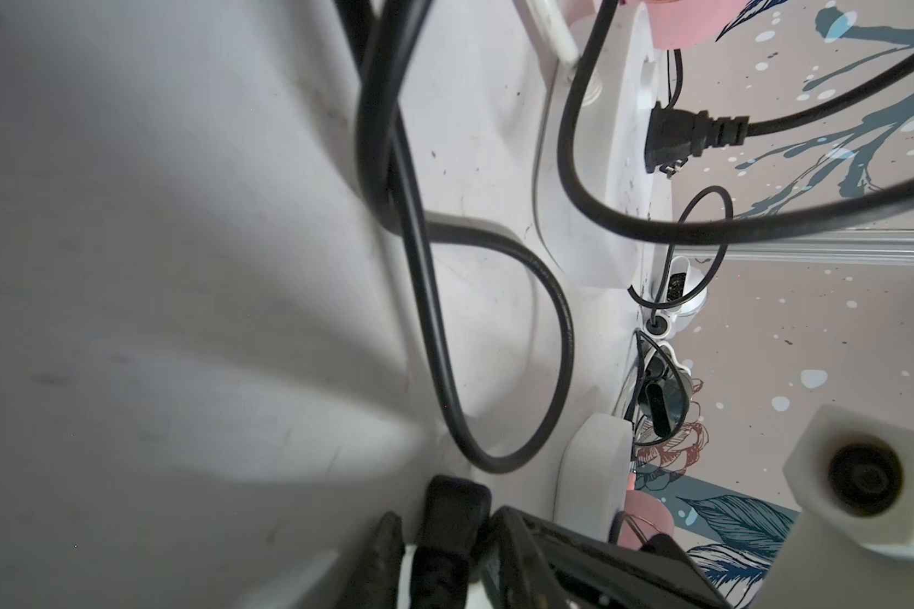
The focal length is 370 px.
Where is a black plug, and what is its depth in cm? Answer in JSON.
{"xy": [457, 499], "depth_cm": 10.2}
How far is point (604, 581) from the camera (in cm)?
9.8
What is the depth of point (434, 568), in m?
0.087
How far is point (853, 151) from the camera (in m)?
0.488
